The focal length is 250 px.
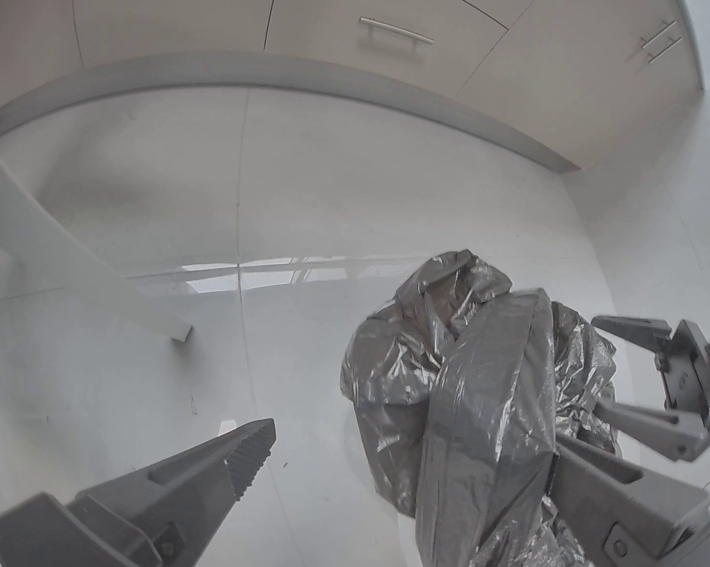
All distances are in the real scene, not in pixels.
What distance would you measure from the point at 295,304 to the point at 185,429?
0.734ft

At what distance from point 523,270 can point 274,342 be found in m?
0.588

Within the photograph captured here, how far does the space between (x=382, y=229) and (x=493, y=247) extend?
0.288 metres

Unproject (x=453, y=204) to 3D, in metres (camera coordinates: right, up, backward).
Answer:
(0.224, 0.186, -0.548)

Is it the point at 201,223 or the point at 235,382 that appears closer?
the point at 235,382

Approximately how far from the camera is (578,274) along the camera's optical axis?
0.675 meters

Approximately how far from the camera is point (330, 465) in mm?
295

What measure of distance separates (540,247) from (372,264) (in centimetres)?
55.4

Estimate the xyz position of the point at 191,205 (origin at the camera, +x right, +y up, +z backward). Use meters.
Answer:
(-0.261, 0.124, -0.364)

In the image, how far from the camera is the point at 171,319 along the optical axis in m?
0.301

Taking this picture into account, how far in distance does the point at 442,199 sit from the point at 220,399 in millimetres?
559

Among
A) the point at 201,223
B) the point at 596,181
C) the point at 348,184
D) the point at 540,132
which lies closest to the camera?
the point at 201,223

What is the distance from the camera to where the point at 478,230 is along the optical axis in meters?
0.547

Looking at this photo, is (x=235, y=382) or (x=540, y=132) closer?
(x=235, y=382)

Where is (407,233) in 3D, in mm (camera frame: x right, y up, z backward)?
(98, 97, -472)

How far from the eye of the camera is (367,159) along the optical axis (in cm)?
51.2

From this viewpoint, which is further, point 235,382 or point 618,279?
point 618,279

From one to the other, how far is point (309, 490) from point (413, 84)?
80.3 cm

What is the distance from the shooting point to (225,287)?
341 mm

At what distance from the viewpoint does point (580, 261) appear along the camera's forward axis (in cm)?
71.2

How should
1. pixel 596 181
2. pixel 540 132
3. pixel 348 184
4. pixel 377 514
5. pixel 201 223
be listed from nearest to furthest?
pixel 377 514, pixel 201 223, pixel 348 184, pixel 540 132, pixel 596 181

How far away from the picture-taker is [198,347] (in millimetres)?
303

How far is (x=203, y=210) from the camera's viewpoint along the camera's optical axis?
0.368 meters
